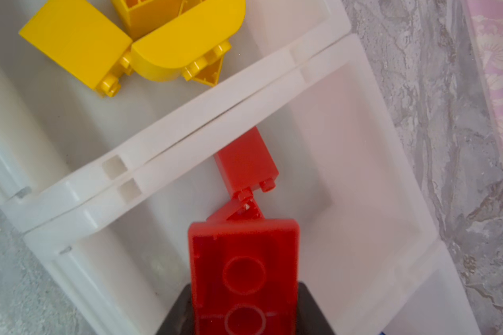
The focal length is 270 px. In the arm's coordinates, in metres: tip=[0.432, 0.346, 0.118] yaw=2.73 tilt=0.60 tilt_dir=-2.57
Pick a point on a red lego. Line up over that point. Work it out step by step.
Red lego: at (242, 253)
Spot straight below the gripper: (240, 297)
Gap right in the image ≈ -0.006 m
Gap up in the image ≈ 0.021 m
Image right, in the arm's axes = (cos(yaw), sin(yaw)) = (cos(2.73), sin(2.73)) = (-0.916, 0.400)
Image up, in the arm's axes = (-sin(yaw), cos(yaw)) = (-0.400, -0.916)
Move = gap right × image right + gap up × image up = -0.006 × (-0.916, 0.400) + 0.021 × (-0.400, -0.916) = (-0.003, -0.022) m
Goal = tip + move = (0.432, 0.346) + (-0.003, -0.022) = (0.429, 0.324) m
Distance to move = √((-0.003)² + (-0.022)²) = 0.022 m
Lined up to begin with (within 0.02 m)? 0.022 ≥ 0.02, so no
